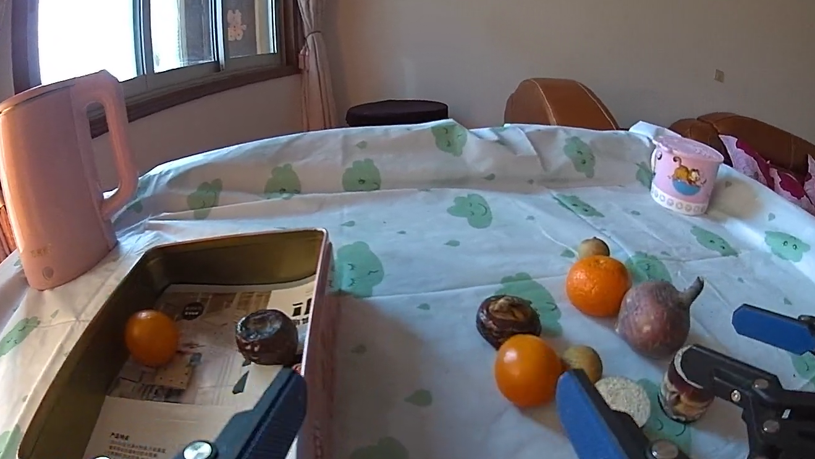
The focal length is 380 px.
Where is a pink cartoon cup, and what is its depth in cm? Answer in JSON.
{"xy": [683, 164], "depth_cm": 37.2}
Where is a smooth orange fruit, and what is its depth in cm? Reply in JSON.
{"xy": [528, 368], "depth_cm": 17.1}
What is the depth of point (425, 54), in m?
2.209
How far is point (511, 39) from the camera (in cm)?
208.5
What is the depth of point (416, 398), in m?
0.185
